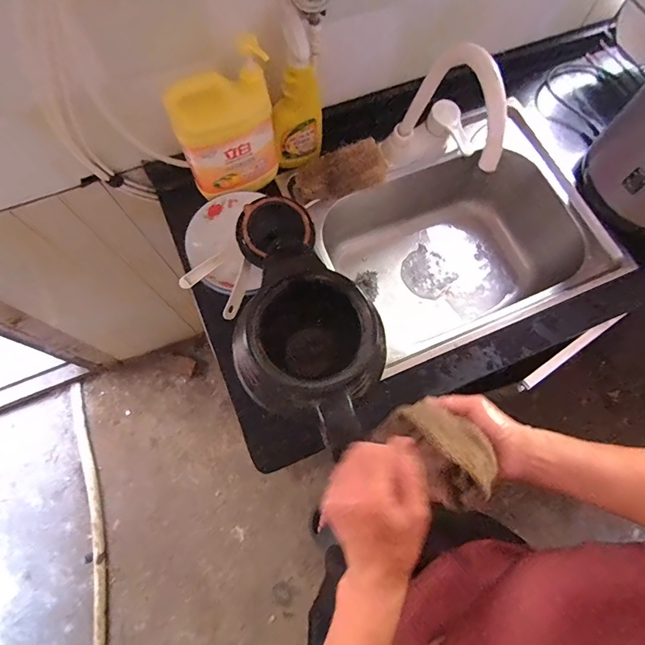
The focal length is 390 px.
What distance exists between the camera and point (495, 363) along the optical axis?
2.060 ft

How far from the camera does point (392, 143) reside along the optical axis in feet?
2.31

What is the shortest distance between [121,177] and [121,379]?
0.86 m

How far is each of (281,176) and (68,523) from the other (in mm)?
1218

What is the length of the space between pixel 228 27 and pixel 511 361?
665 mm

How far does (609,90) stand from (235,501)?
141.9 cm

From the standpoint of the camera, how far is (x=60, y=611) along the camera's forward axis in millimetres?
1101

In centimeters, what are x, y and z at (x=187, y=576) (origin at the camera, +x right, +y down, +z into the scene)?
(-34.5, 65.2, 100.3)

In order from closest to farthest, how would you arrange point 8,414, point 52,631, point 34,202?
point 34,202 → point 52,631 → point 8,414

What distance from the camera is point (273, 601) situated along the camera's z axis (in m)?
1.06

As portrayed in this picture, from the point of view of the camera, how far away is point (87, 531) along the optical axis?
1.21 meters

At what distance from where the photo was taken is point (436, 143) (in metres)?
0.71

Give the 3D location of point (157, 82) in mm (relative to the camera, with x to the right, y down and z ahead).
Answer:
(-233, -340, 553)

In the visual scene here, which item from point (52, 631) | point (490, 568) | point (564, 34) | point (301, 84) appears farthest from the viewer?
point (52, 631)

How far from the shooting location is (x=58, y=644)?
1.07 metres

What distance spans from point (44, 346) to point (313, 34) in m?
1.04

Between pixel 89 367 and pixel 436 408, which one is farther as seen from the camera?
pixel 89 367

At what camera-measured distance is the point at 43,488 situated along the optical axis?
3.977 feet

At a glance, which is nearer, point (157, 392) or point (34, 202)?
point (34, 202)

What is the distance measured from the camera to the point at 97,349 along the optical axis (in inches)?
46.01

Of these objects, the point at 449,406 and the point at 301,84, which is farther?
the point at 301,84

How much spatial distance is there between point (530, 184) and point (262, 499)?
1080 mm

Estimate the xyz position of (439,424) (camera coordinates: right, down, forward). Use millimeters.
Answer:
(130, 113, 435)
